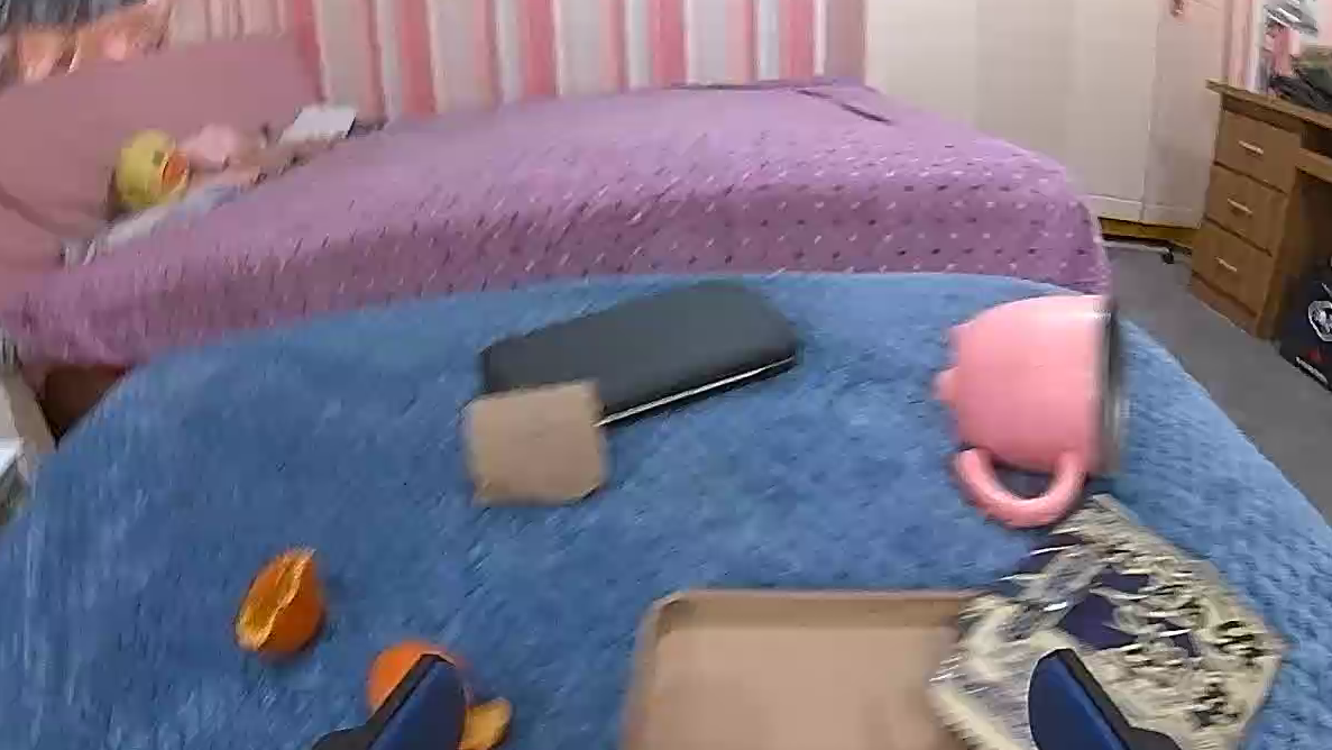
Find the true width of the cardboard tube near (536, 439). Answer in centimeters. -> 5.8 centimeters
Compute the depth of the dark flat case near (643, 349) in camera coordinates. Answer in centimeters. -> 34.1 centimeters
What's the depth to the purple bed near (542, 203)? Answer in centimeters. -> 88.9 centimeters
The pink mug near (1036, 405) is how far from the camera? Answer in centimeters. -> 25.3 centimeters
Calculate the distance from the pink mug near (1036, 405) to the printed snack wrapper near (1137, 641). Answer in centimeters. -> 10.4 centimeters
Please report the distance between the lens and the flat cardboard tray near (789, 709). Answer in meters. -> 0.192 meters
